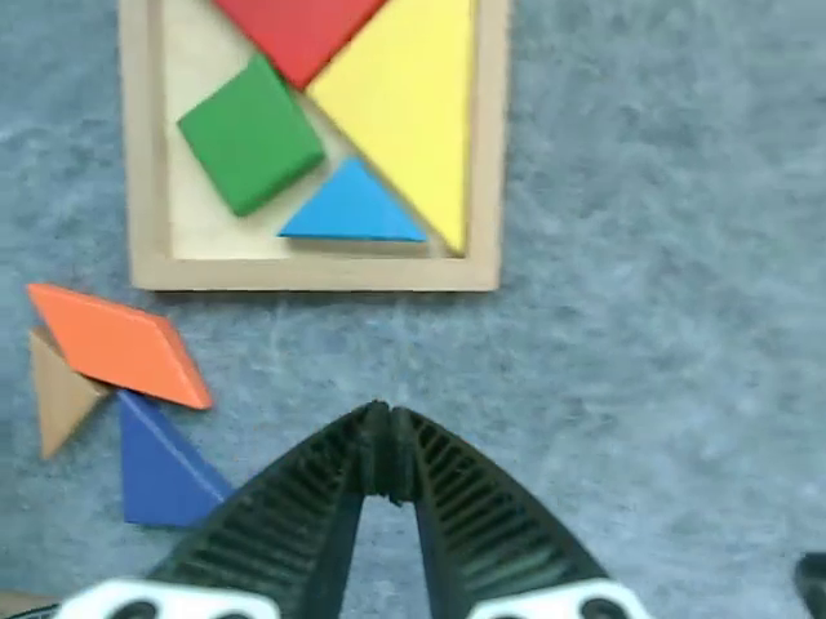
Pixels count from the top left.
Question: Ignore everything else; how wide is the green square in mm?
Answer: For the green square, the width is 35 mm.

